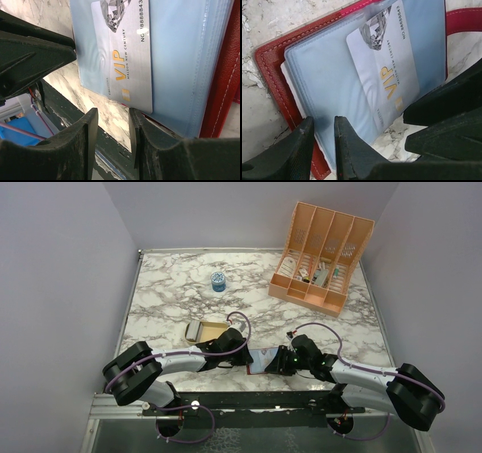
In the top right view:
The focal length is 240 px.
In this image, the silver VIP card at pixel (382, 65) sits on the gripper's right.
Measured from the fingertips, the narrow slit at pixel (323, 122) is 0.3 inches away.
Measured along the approach axis, the fingertips are short of the silver VIP card at pixel (382, 65) by 1.7 inches.
